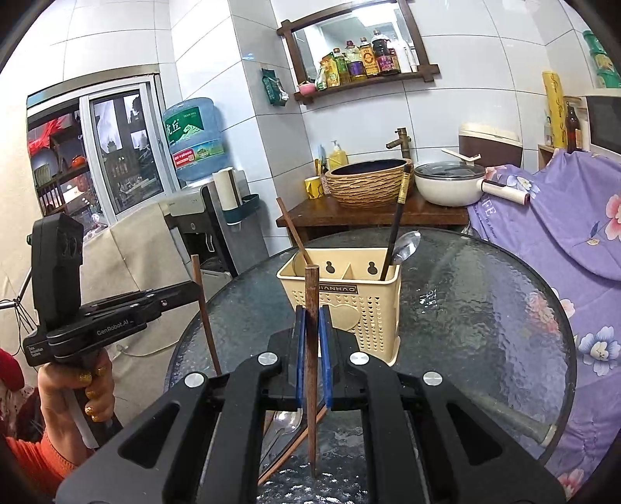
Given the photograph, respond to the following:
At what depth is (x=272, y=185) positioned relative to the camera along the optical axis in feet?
3.485

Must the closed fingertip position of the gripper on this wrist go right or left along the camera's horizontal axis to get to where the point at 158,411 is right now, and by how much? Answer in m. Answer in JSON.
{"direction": "left", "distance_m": 0.047}

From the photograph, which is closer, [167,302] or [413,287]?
[167,302]

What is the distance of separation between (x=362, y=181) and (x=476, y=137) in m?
0.516

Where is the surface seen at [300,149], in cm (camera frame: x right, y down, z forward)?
(-5.0, -55.3, 122.6)

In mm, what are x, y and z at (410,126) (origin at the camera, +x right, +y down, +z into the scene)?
(498, -614, 997)

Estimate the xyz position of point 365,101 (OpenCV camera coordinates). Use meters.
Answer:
(0.284, -0.765, 1.033)

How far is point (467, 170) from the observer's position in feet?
2.176

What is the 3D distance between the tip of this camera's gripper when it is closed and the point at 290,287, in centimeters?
16.2

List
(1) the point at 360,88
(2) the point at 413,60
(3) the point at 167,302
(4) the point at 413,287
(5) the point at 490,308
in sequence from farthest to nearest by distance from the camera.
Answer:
(1) the point at 360,88 > (2) the point at 413,60 > (4) the point at 413,287 > (5) the point at 490,308 > (3) the point at 167,302

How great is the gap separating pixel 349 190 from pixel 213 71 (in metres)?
0.917

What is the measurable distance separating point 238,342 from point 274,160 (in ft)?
2.849

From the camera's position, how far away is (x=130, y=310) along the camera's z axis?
124 millimetres

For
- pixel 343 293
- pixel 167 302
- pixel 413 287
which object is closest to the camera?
pixel 167 302

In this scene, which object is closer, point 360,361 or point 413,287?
point 360,361

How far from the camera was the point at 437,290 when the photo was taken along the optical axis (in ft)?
1.341

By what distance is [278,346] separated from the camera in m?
0.091

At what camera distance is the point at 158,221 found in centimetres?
103.1

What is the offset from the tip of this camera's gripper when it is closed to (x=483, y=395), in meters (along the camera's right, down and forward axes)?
(0.219, 0.147, 0.071)

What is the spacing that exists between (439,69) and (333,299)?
1205 millimetres

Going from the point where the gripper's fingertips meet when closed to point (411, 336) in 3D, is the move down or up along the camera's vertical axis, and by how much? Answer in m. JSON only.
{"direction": "down", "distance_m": 0.099}

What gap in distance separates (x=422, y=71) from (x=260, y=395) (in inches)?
48.74

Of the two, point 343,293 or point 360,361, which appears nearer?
point 360,361

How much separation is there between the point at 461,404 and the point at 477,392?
0.264m

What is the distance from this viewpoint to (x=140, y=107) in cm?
86.6

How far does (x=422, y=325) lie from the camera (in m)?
0.346

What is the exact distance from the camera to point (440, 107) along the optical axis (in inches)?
34.40
